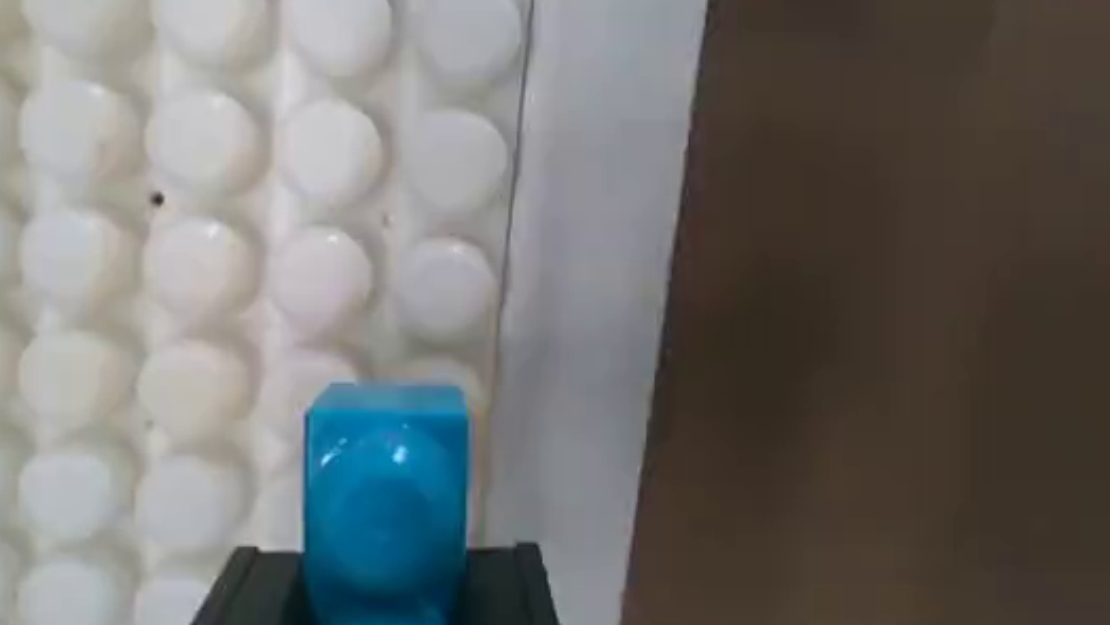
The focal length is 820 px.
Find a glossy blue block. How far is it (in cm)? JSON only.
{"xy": [386, 445], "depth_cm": 12.6}
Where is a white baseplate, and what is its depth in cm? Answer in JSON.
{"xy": [138, 117], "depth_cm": 20.4}
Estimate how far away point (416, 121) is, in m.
0.203
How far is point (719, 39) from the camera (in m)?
0.221
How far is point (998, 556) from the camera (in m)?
0.249
